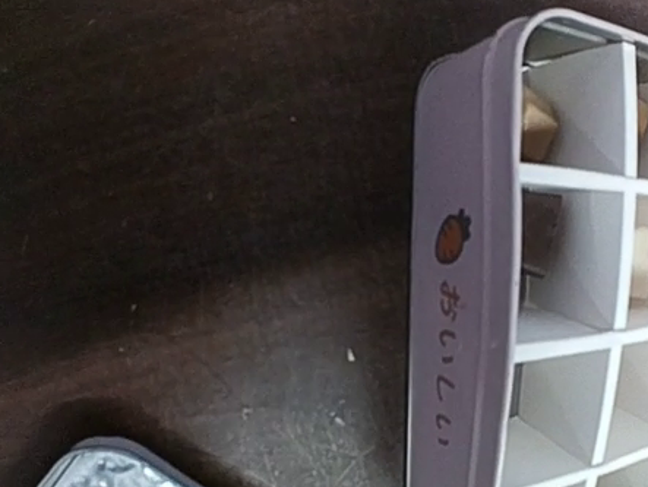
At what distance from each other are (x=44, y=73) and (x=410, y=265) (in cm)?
13.3

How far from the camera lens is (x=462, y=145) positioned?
0.13 m

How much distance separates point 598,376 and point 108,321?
0.495 ft

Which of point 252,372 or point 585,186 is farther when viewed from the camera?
point 252,372

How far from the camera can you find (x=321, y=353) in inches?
6.18

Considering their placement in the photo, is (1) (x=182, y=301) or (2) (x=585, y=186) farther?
(1) (x=182, y=301)

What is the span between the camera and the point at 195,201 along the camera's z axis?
14.4cm

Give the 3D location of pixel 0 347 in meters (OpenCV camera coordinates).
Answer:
(-0.104, 0.031, 0.133)

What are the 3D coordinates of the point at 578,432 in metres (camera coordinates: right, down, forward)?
(0.081, 0.061, 0.136)

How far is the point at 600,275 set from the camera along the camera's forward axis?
131mm

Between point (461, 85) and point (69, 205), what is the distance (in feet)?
0.39

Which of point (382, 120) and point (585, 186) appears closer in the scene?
point (585, 186)

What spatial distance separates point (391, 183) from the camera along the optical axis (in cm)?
15.8

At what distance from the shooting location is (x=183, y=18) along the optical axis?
138mm

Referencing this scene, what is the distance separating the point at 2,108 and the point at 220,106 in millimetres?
70

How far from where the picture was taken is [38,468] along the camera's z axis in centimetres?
13.7

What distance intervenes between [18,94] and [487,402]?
0.16 meters

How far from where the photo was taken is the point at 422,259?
0.15m

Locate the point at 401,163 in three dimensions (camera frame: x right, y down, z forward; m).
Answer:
(0.025, -0.026, 0.158)

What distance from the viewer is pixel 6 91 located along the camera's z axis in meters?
0.13

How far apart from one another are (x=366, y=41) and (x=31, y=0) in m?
0.11
